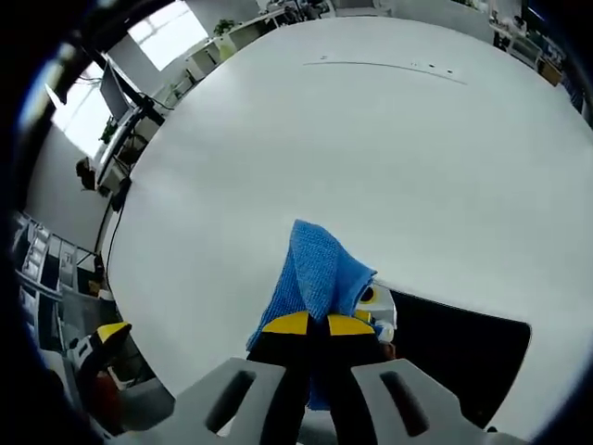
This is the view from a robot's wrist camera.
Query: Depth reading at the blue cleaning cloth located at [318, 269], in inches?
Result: 4.4 inches.
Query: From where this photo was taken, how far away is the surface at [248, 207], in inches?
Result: 7.4 inches.
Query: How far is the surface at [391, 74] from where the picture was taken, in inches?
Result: 8.4 inches.
